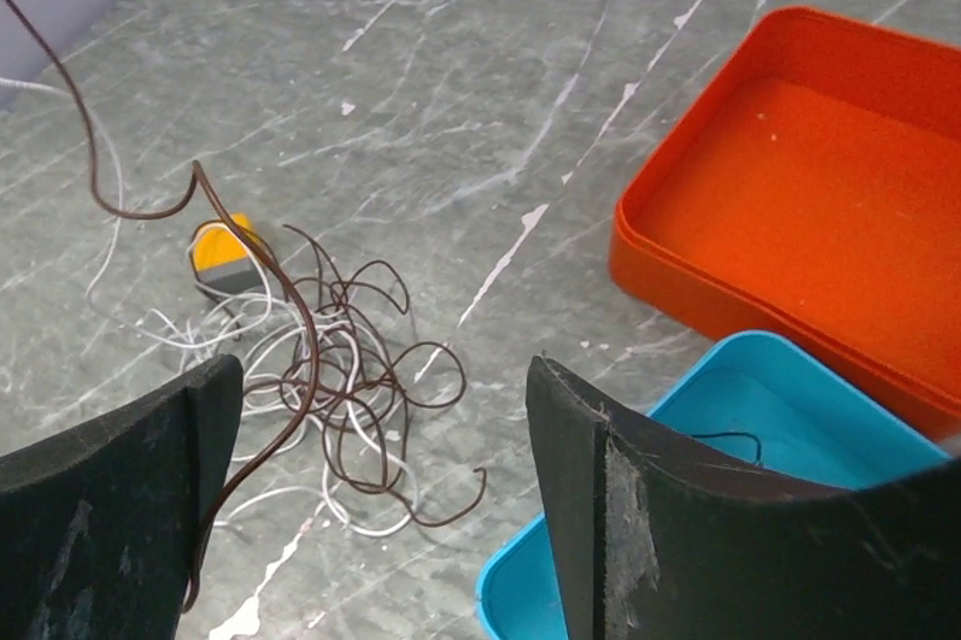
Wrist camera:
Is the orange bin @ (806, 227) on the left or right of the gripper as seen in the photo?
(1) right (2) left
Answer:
1
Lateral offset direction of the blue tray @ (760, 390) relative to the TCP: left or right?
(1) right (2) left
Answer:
1
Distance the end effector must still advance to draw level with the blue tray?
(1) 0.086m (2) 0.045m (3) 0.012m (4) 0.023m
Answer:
1
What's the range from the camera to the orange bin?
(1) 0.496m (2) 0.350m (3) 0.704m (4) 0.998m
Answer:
2
